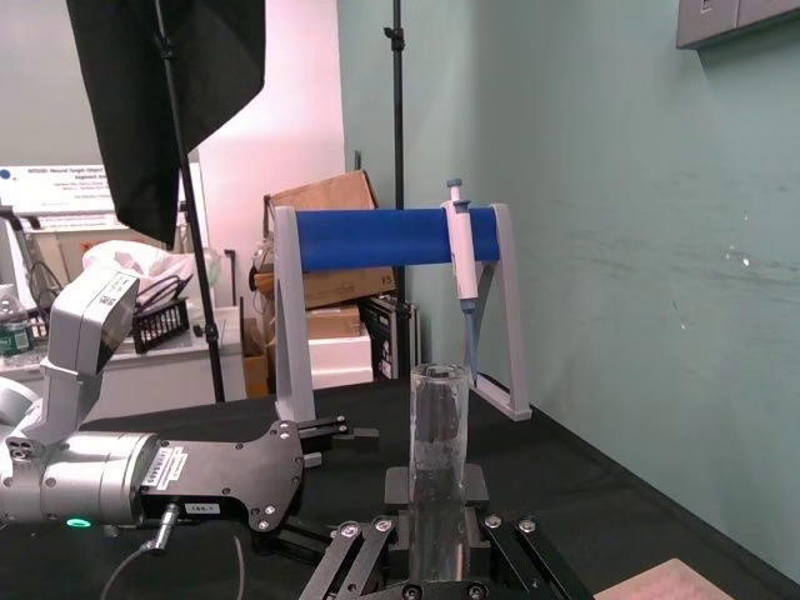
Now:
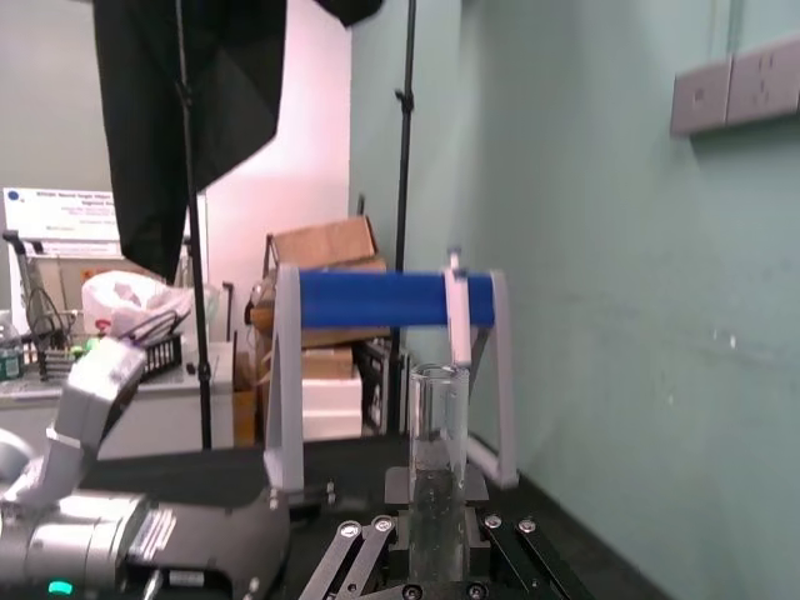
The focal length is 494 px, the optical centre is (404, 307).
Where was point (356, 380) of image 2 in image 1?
[365, 337]
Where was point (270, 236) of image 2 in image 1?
[267, 198]
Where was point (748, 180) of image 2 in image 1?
[760, 89]
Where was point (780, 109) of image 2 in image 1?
[798, 2]
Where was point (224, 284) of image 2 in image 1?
[225, 251]
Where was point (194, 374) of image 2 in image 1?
[201, 336]
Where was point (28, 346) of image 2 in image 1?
[35, 320]
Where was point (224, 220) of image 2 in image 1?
[220, 186]
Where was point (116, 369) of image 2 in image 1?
[106, 294]
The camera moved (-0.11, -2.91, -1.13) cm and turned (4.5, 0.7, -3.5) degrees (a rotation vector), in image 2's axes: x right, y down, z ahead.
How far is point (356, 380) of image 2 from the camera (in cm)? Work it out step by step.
Match in image 1: (365, 337)
Lens distortion: small
Corrected for the turn = (365, 337) rotated by (-4.5, -0.7, 3.5) degrees = (356, 374)
Parallax in y = 374 - 380 = -6 px, too small to triangulate
Estimated depth ≈ 178.7 cm
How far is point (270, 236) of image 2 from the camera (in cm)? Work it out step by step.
Match in image 1: (267, 198)
Lens distortion: small
Corrected for the turn = (267, 198) rotated by (-4.5, -0.7, 3.5) degrees = (268, 230)
Parallax in y = 230 - 236 = -6 px, too small to triangulate
Estimated depth ≈ 186.4 cm
